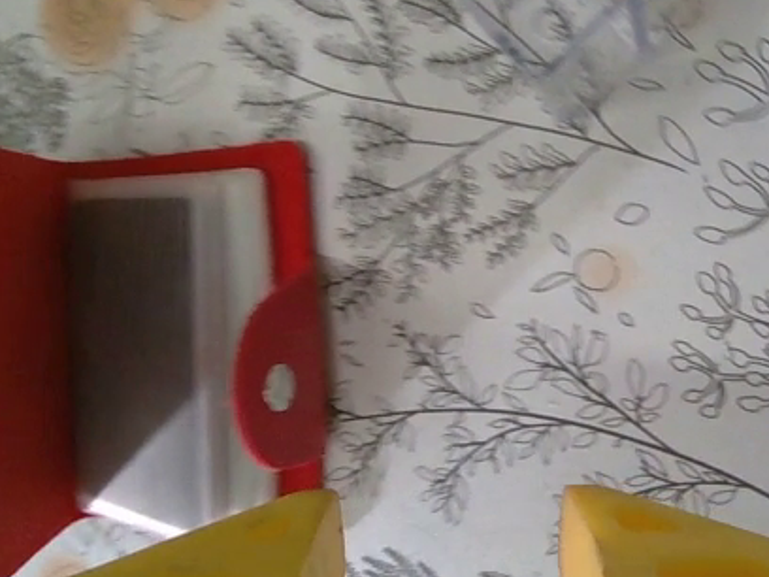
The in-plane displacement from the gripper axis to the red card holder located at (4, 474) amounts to 11 centimeters to the left and 5 centimeters down.
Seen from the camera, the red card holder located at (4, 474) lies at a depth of 18 centimeters.
